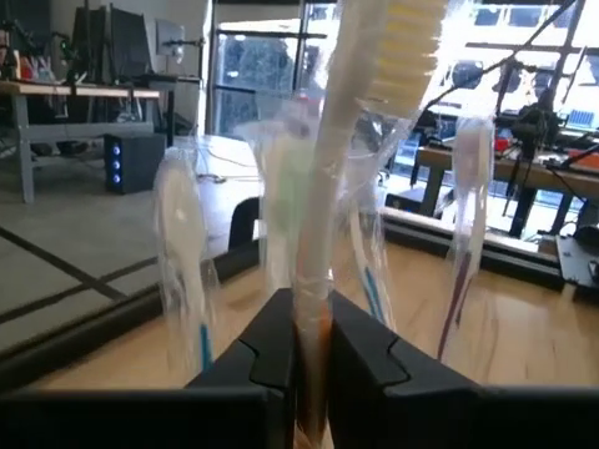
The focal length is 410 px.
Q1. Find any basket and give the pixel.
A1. not in the image

Q2. Work out which of pixel column 120, row 242 and pixel column 100, row 84 is closer to the camera.
A2. pixel column 120, row 242

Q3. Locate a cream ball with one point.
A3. not in this picture

